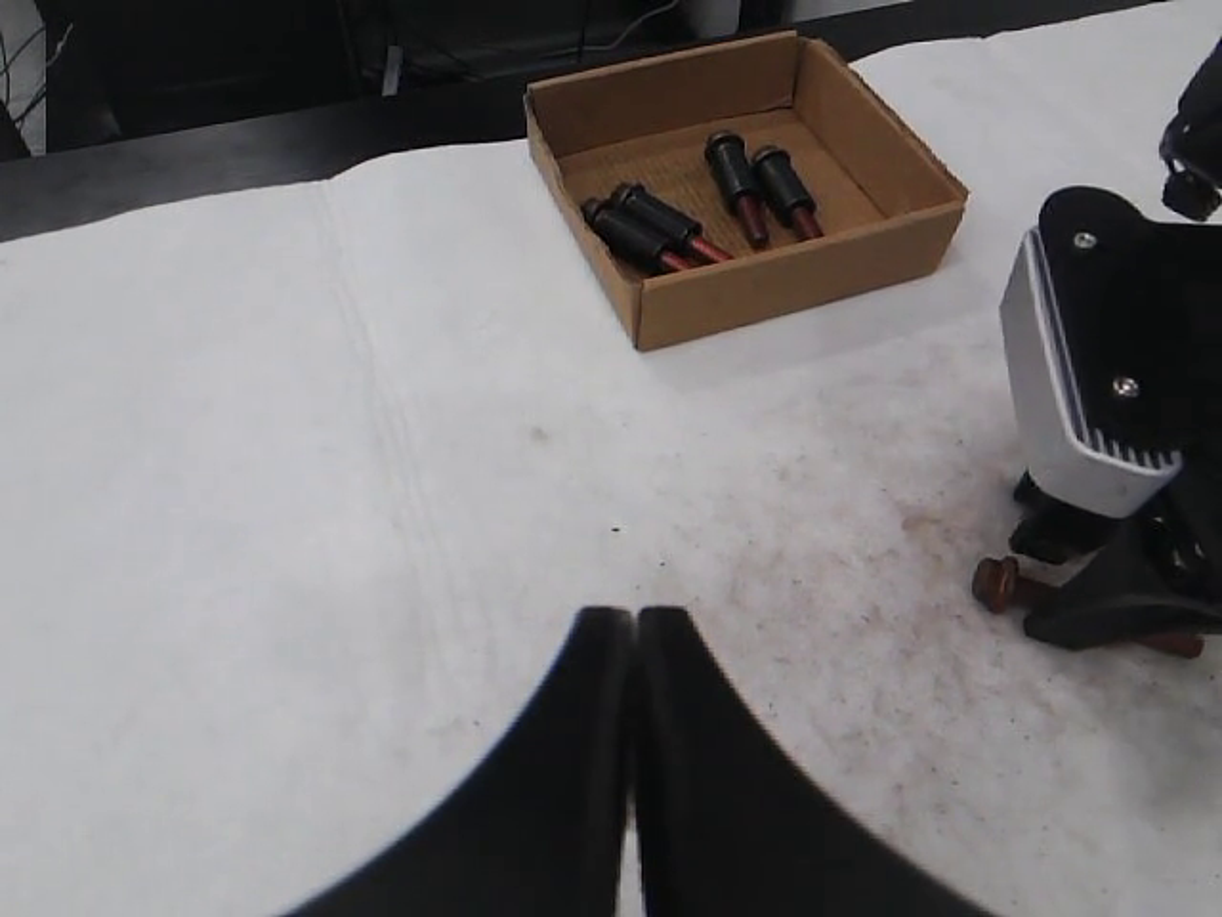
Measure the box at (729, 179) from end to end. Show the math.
Physical size ≈ 16.8 cm
Edges: (567, 223), (912, 130)
Size in the image = √((912 - 567)² + (223 - 130)²) = 357 px
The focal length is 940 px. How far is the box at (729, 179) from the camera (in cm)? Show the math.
Depth = focal length · physical size / size in the image = 940 · 16.8 / 357 = 44.2 cm
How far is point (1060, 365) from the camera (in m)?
0.210
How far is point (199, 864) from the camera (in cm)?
27.0
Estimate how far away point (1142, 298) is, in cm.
21.0
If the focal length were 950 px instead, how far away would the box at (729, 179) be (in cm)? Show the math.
Depth = focal length · physical size / size in the image = 950 · 16.8 / 357 = 44.7 cm
